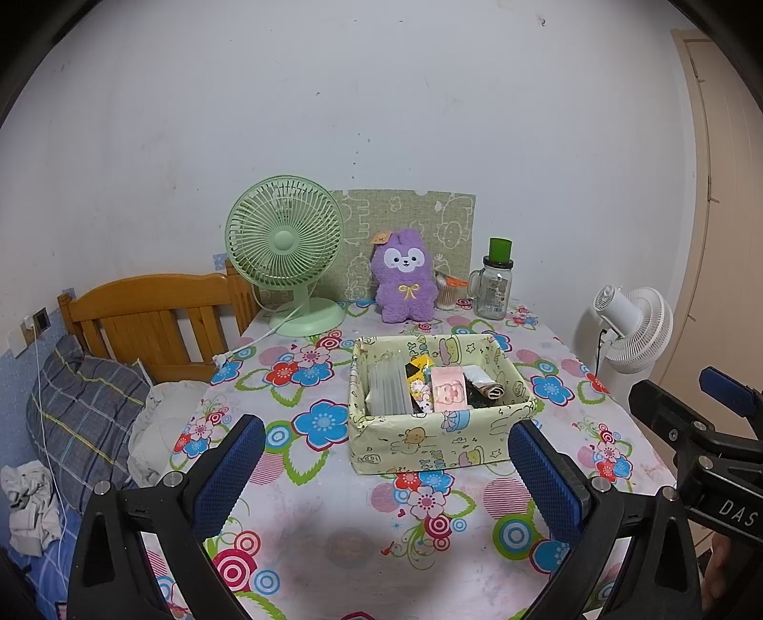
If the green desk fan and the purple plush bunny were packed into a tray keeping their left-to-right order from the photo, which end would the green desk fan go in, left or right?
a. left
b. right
a. left
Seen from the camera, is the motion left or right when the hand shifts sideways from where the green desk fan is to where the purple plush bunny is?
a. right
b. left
a. right
